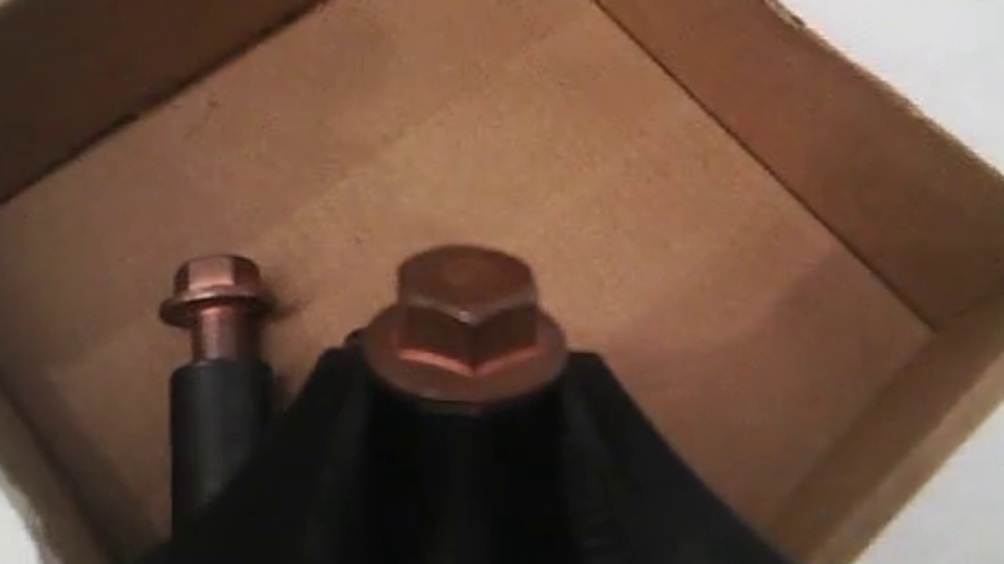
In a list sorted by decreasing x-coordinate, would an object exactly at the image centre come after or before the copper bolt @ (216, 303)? before
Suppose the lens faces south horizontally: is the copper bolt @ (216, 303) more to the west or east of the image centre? east
